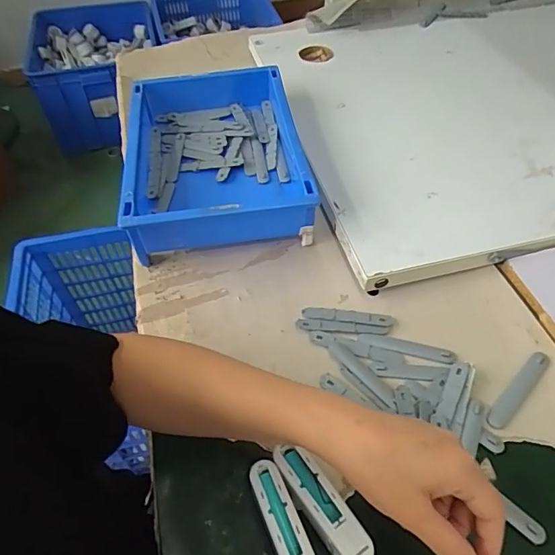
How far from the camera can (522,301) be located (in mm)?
488

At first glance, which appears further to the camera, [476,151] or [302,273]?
[476,151]

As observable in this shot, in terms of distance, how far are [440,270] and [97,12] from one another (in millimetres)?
1943

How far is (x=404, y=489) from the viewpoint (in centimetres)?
27.5

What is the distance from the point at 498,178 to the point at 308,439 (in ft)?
1.492

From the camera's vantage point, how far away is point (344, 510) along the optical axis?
336mm

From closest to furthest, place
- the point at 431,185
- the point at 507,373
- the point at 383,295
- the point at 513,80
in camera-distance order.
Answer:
the point at 507,373
the point at 383,295
the point at 431,185
the point at 513,80

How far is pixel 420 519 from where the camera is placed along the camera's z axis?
277mm

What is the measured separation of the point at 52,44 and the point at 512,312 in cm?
203.4

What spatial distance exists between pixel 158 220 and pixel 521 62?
27.45 inches

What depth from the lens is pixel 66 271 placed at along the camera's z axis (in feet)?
3.598

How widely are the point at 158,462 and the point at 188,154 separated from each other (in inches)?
15.71

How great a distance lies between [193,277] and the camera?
1.750 ft

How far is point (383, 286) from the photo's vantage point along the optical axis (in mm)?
502

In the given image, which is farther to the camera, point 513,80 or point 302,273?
point 513,80

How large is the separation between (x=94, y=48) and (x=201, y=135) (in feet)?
5.525

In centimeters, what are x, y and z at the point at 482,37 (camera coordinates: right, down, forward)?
(37.5, -43.9, 83.2)

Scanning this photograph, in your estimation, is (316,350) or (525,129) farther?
(525,129)

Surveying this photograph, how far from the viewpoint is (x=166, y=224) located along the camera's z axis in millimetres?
483

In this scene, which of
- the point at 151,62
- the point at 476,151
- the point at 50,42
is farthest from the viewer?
the point at 50,42

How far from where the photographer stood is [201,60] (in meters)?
0.911

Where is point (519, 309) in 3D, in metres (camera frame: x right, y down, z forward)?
(0.254, 0.034, 0.479)

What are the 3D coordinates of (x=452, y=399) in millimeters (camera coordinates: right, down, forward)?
(161, 112, 420)
